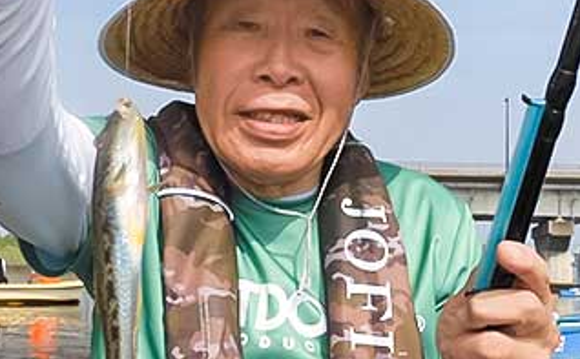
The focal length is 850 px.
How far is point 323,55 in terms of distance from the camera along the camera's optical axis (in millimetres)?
2173

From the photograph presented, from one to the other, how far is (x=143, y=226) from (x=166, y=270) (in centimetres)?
41

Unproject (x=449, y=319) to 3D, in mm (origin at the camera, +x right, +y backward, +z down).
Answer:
(337, -1816, 298)

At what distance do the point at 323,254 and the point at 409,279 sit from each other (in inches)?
9.3

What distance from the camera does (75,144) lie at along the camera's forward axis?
1.84 m

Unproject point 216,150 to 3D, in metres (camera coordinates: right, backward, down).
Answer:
(-0.19, -2.22, -0.08)

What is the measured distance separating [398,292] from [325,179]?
14.8 inches

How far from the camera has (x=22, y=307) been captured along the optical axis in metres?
23.6

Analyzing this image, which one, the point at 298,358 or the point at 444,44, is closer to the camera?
the point at 298,358

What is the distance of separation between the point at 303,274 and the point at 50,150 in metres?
0.82

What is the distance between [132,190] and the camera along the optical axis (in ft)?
5.49

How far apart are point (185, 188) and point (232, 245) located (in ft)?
0.62

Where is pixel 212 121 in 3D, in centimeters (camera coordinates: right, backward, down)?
(-20, -218, -15)

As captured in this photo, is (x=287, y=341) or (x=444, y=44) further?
(x=444, y=44)

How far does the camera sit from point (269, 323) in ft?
7.05

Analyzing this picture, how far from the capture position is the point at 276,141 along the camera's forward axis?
2131 mm

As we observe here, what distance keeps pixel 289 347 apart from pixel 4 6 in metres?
1.11

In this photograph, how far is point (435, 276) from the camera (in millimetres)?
2362

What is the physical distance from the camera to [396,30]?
99.4 inches

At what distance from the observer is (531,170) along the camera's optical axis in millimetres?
1821
